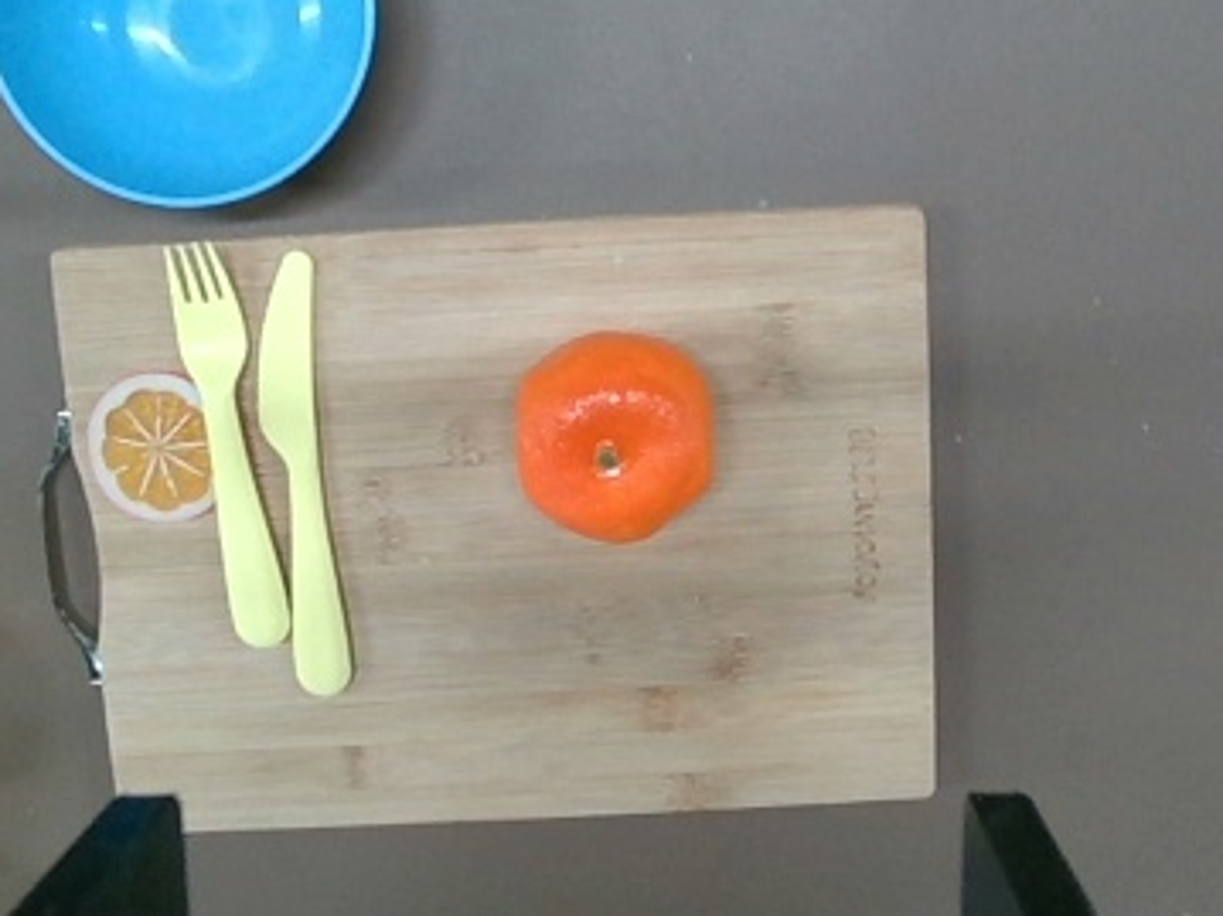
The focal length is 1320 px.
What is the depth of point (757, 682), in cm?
52.2
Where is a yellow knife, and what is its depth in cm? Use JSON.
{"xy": [284, 352], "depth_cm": 50.0}
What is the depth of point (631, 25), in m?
0.497
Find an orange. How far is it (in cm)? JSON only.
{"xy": [618, 454], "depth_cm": 45.1}
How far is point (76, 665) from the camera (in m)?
0.534
